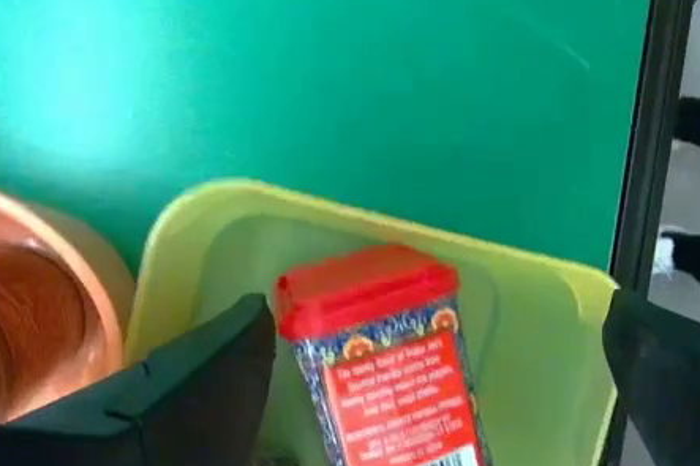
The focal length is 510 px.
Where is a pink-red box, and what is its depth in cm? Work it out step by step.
Pixel: (384, 376)
Edges: (312, 398), (463, 372)
Span in pixels = √((463 − 312)² + (398 − 372)²) = 153 px
True span ≈ 3.9 cm
Depth = focal length × true span / span in pixels = 510 × 3.9 / 153 = 13.0 cm
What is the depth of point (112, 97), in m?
0.164
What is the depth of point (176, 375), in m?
0.069
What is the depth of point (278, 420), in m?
0.187
